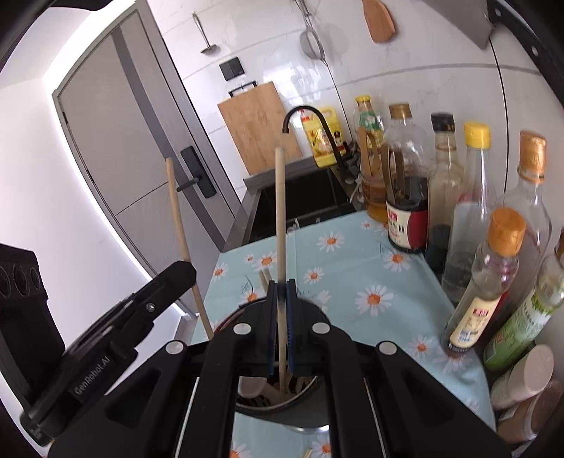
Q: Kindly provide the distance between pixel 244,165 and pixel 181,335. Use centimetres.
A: 143.4
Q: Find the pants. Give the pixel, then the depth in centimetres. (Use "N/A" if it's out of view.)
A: N/A
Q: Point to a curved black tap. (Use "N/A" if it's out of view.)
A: 325,127
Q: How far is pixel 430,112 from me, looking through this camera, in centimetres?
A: 24.8
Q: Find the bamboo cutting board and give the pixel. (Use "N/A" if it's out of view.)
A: 259,127
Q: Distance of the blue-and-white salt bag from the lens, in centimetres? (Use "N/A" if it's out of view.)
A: N/A
